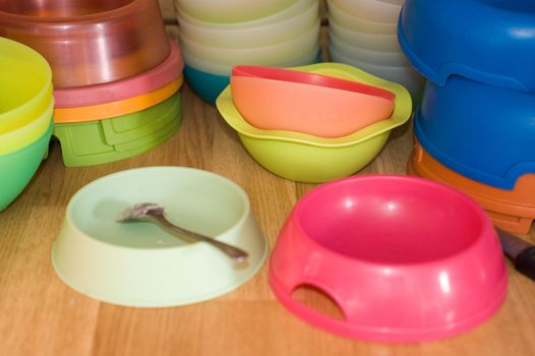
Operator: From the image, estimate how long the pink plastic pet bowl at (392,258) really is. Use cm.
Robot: Approximately 19.0 cm.
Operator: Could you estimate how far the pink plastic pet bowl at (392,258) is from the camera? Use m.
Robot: Its depth is about 1.081 m.
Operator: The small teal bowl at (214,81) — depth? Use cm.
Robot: Roughly 131.7 cm from the viewpoint.
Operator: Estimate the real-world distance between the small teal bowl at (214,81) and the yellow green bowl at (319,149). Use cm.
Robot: I get 20.2 cm.
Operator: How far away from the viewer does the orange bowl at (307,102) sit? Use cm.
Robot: About 115.0 cm.
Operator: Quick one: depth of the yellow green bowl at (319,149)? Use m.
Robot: That's 1.161 m.
